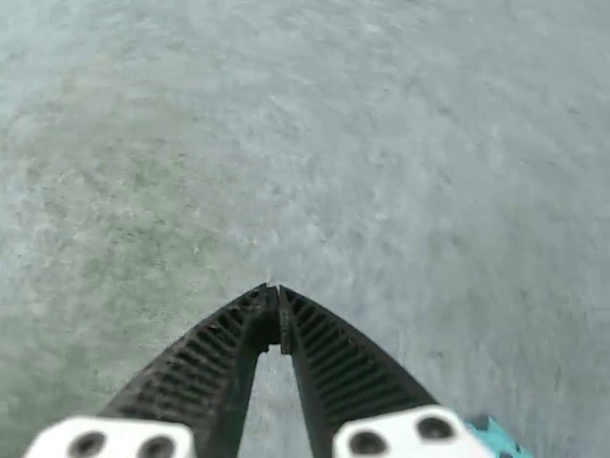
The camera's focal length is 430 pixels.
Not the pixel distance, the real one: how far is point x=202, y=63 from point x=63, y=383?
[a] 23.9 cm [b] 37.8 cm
a
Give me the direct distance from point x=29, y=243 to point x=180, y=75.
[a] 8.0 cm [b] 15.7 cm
b
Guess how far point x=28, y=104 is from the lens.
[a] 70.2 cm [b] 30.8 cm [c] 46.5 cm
b
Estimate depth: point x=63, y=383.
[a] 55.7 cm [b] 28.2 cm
b
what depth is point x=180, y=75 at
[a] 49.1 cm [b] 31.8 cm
b
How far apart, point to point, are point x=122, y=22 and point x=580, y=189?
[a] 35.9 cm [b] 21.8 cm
a
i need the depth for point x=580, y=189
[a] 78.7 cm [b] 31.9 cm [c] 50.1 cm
b
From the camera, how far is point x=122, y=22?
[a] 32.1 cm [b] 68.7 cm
a
